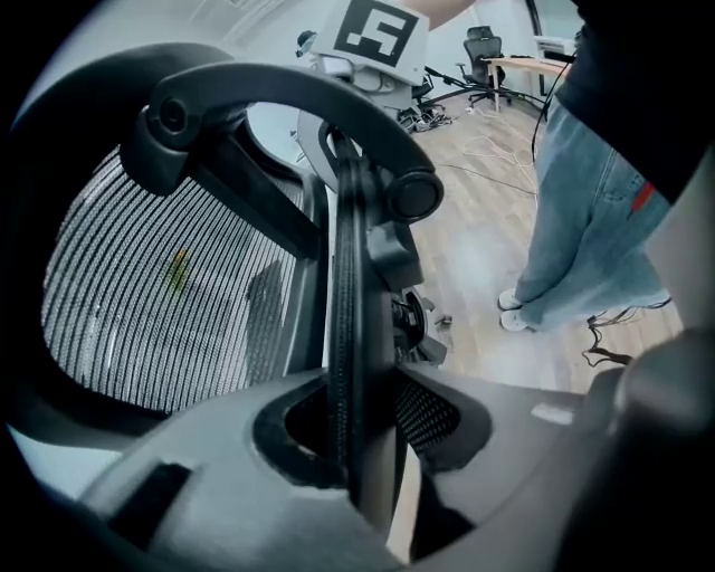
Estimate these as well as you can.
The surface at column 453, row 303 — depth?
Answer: 925 mm
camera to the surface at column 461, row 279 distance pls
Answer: 941 mm
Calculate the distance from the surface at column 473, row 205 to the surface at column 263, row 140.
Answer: 1876 mm
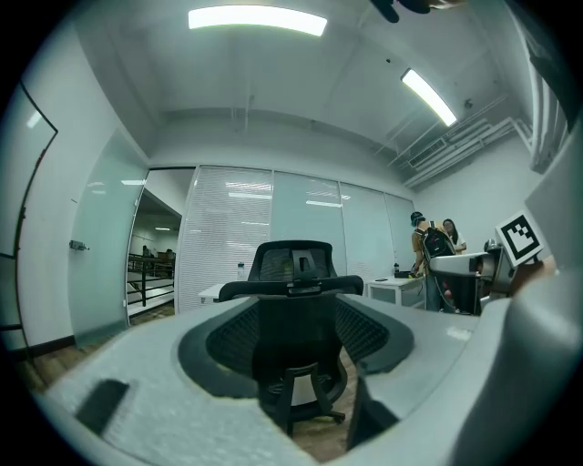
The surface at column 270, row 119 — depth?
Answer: 2112 mm
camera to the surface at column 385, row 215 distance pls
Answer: 2279 mm
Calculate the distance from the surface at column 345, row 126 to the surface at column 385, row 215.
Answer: 1787 mm
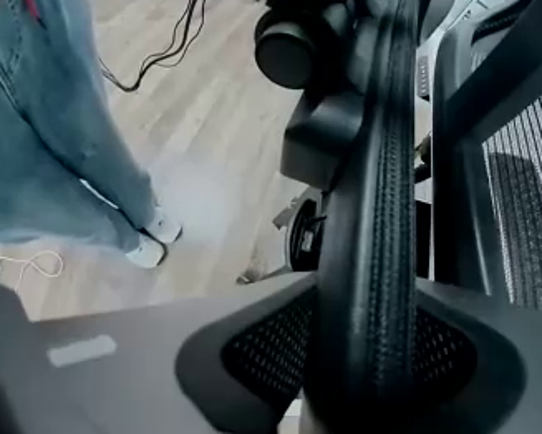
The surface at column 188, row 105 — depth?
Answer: 1135 mm
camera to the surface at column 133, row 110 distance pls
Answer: 1095 mm
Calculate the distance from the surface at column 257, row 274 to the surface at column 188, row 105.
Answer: 810 mm
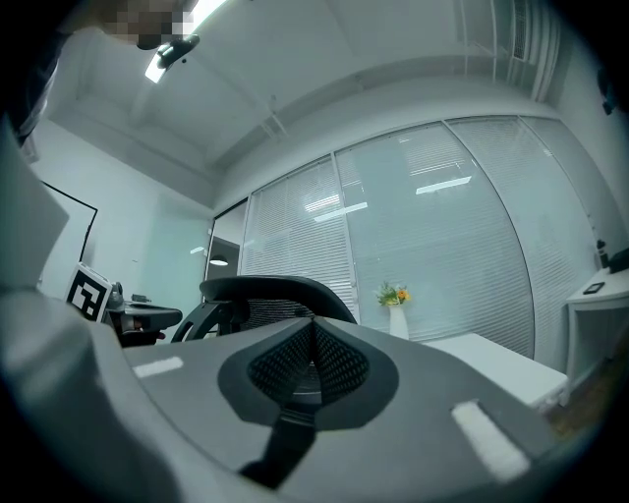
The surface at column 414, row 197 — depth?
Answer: 827 mm
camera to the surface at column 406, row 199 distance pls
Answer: 850 mm
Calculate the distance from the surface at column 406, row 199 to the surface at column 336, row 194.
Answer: 515 mm
